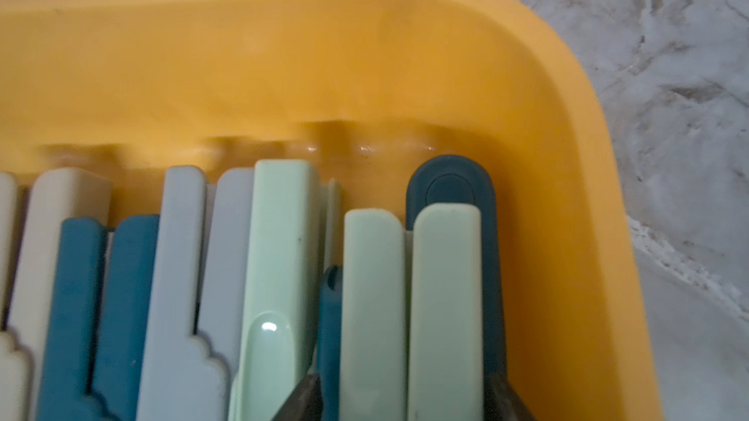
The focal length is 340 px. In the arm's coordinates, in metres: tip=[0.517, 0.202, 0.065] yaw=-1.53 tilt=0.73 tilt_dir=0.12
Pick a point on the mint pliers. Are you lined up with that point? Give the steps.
Mint pliers: at (446, 293)
Going straight down, the gripper lands at: (406, 393)
Error right in the image ≈ 0.011 m
Error up in the image ≈ 0.025 m
Image right, in the arm's axes = (cos(yaw), sin(yaw)) = (cos(-1.53), sin(-1.53)) = (0.041, -0.999)
Image up, in the arm's axes = (-sin(yaw), cos(yaw)) = (0.999, 0.041)
Move = error right × image right + error up × image up = 0.011 × (0.041, -0.999) + 0.025 × (0.999, 0.041) = (0.025, -0.010) m
Goal = tip + move = (0.517, 0.202) + (0.025, -0.010) = (0.542, 0.192) m
Distance to move = √(0.025² + (-0.010)²) = 0.027 m
Lined up (within 0.02 m)? 0.027 ≥ 0.02, so no
